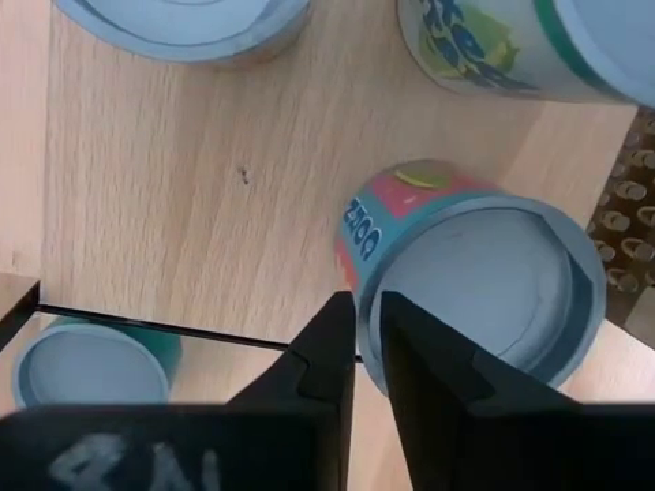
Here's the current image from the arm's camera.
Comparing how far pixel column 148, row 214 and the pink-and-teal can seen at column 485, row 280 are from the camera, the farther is pixel column 148, row 214.
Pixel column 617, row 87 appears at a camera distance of 76 millimetres.
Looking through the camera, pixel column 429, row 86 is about 164 millimetres away.
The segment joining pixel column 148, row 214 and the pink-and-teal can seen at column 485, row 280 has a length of 130 millimetres.
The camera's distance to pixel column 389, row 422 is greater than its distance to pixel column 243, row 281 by 34 millimetres.
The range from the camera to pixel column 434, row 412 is 70 millimetres.
